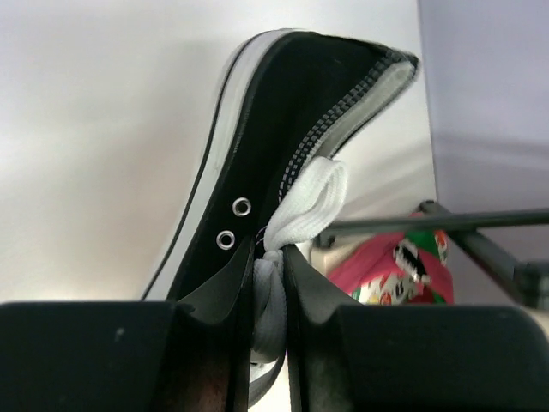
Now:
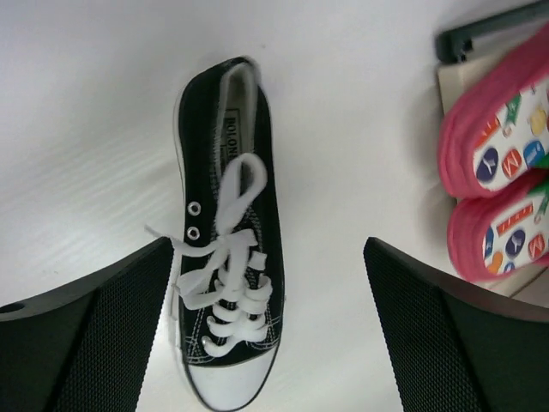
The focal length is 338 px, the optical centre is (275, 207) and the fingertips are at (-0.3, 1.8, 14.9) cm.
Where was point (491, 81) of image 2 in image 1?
[345, 268]
